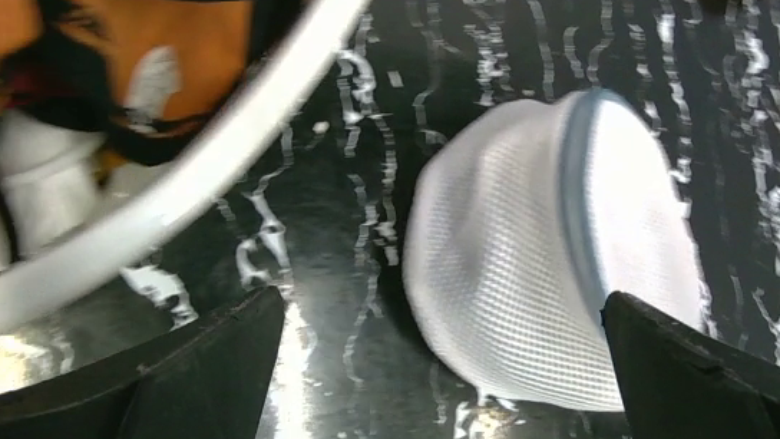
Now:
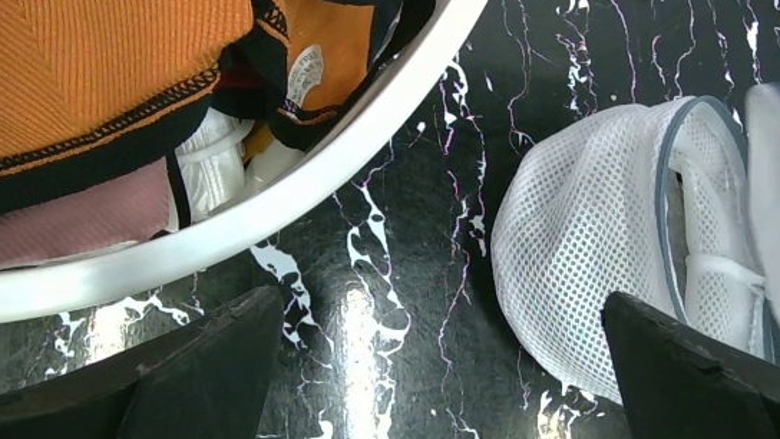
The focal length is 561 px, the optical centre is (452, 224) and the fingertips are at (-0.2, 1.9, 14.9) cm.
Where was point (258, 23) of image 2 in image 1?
[53, 26]
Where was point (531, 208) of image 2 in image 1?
[444, 212]
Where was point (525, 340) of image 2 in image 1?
[440, 351]
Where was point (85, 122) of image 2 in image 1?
out of view
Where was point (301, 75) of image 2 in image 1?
[152, 81]
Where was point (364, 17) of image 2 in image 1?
[238, 14]
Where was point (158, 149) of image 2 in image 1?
out of view
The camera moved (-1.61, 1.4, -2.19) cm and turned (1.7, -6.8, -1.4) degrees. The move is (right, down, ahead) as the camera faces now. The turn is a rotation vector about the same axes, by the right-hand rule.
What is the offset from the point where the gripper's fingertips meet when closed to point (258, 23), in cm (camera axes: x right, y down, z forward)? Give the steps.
In image 1: (53, 26)
Lens distortion: small
Corrected for the turn = (53, 26) rotated by (-1.7, 6.8, 1.4) degrees = (153, 50)
Disparity in x = 153 - 258 = -105 px
Pixels from centre = 153 - 452 = -299 px
Depth = (focal length * move right - pixels from centre * move ahead) / disparity = (561 * (-1.61) - (-299) * (-2.19)) / (-105) = (-903.21 - 654.81) / (-105) = -1558.02 / (-105) = 14.8 cm
Right of the camera = (x - centre x) * depth / focal length = (258 - 452) * 14.8 / 561 = -5.1 cm
Down from the camera = (y - centre y) * depth / focal length = (23 - 224) * 14.8 / 561 = -5.3 cm
From the fingertips = (right, down, depth) - fingertips = (-5.1, -5.3, 14.8) - (-0.2, 1.9, 14.9) = (-4.9, -7.2, -0.1) cm
Between the fingers? no
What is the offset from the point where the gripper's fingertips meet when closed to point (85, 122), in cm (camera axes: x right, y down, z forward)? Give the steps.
In image 1: out of view, so can't triangulate
Depth by eye: about 14.9 cm
Right of the camera: about -9.9 cm
Down from the camera: about -2.8 cm
From the fingertips = (right, down, depth) - fingertips = (-9.9, -2.8, 14.9) - (-0.2, 1.9, 14.9) = (-9.7, -4.7, 0.0) cm
Between the fingers? no
